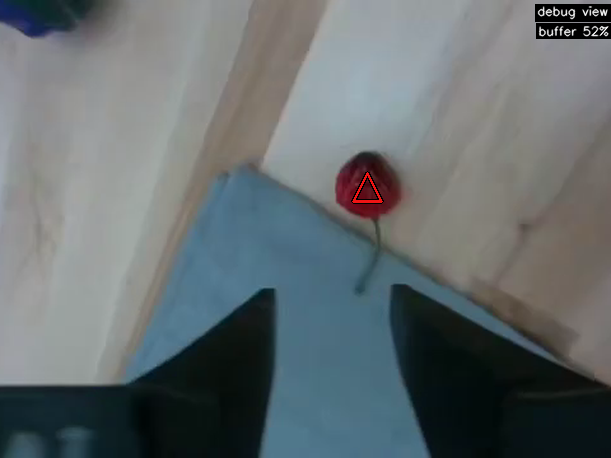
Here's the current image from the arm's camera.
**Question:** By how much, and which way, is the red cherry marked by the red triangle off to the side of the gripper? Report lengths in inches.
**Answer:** Looks like 0.6 inches to the right.

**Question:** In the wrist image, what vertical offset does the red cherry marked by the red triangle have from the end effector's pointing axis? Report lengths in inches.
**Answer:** Looks like 0.8 inches up.

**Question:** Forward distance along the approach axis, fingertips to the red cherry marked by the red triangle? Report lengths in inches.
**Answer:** 1.9 inches or so.

